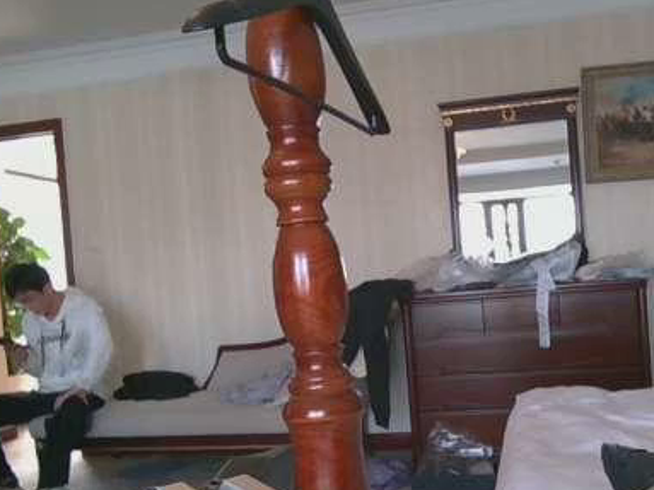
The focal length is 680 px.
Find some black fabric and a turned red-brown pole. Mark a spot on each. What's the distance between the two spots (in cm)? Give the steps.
Black fabric: at (156, 385), depth ≈ 384.7 cm
Turned red-brown pole: at (321, 414), depth ≈ 71.8 cm
Offset in the image plane ≈ 142.3 cm
Depth offset = 384.7 - 71.8 = 312.9 cm
Total distance = √(offset in the image plane² + depth offset²) = √(142.3² + 312.9²) = 343.7 cm
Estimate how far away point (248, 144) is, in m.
3.954
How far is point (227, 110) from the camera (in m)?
3.964
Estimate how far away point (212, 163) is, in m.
3.998
